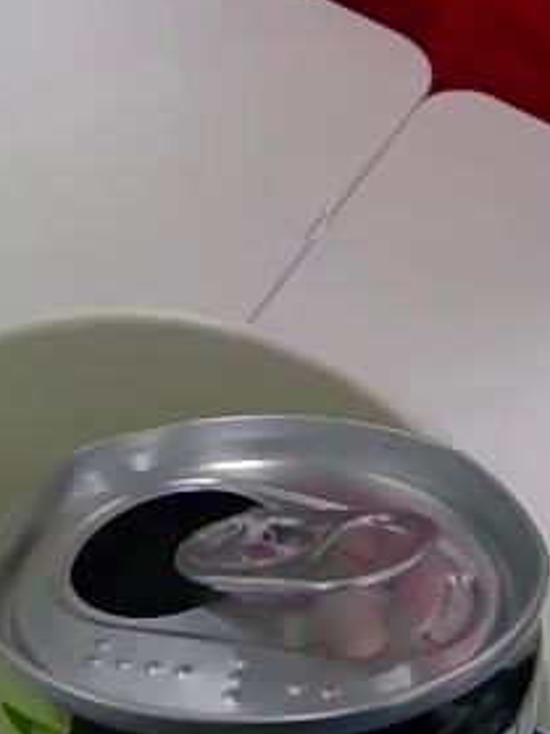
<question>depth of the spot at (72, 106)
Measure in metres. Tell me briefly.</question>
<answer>Maybe 0.646 meters.</answer>
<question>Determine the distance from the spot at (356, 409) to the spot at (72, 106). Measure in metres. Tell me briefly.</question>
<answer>Best guess: 0.429 meters.</answer>
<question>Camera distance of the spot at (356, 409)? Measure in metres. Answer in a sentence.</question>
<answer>It's 0.282 meters away.</answer>
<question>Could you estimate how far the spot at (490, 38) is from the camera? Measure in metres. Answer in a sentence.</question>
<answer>It's roughly 0.710 meters from the lens.</answer>
